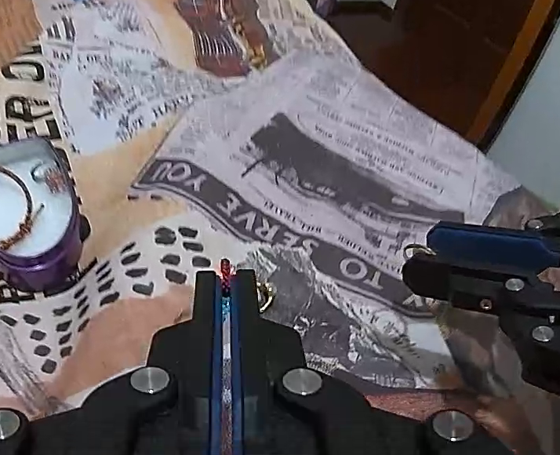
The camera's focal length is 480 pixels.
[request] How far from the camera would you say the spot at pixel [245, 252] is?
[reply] 10.6 inches from the camera.
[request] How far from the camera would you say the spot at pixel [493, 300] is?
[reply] 6.3 inches from the camera.
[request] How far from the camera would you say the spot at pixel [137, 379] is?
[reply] 3.2 inches from the camera.
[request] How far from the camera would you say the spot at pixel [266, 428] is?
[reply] 3.0 inches from the camera.
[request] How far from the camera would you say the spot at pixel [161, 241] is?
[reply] 10.0 inches from the camera.
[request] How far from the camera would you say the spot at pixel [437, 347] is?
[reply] 8.7 inches from the camera.
